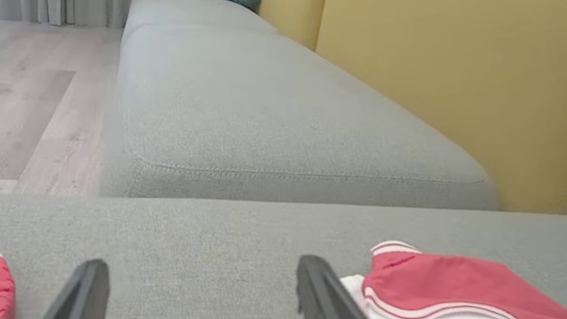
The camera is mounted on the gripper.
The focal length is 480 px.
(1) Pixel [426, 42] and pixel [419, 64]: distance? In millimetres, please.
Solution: roughly 42 mm
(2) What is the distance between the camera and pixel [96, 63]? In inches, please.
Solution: roughly 97.4 in
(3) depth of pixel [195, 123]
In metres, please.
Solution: roughly 0.681 m
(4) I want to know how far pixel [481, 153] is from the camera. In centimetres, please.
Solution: roughly 85.0 cm
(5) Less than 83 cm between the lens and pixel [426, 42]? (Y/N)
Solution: N
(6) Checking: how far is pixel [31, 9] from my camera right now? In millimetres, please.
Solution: roughly 3324 mm
